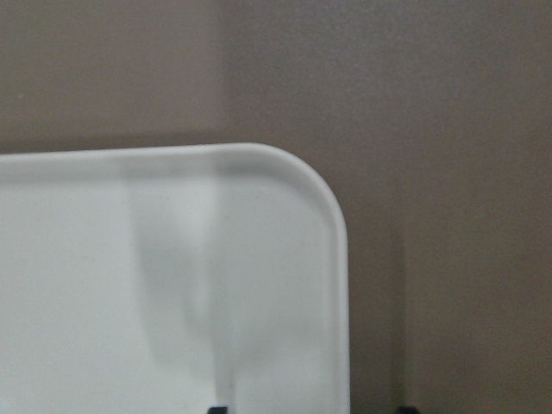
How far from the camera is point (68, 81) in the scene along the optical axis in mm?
159

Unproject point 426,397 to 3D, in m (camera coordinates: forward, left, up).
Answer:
(0.145, -0.055, -0.070)

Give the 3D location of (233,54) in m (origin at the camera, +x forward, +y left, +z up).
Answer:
(0.145, 0.016, 0.055)

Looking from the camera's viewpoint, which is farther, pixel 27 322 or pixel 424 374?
pixel 27 322

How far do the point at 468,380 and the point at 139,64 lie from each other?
16.9 cm

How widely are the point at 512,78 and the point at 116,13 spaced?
0.474ft

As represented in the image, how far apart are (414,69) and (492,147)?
0.037 metres

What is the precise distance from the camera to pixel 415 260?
0.141 meters

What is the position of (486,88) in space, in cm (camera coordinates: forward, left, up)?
(13.2, -7.0, 3.9)

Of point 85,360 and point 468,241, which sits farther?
point 85,360

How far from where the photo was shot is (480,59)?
132 mm

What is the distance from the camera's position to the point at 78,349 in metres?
0.162

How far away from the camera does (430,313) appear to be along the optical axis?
0.142 metres

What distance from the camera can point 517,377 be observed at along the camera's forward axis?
0.457 feet

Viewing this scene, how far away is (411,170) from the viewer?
13.9cm

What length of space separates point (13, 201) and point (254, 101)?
10.6 cm

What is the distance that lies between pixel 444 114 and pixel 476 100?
0.036ft

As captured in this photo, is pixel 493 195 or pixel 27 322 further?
pixel 27 322

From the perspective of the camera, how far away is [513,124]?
13.2 cm

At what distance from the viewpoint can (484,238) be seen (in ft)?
0.448

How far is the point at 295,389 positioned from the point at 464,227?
86mm
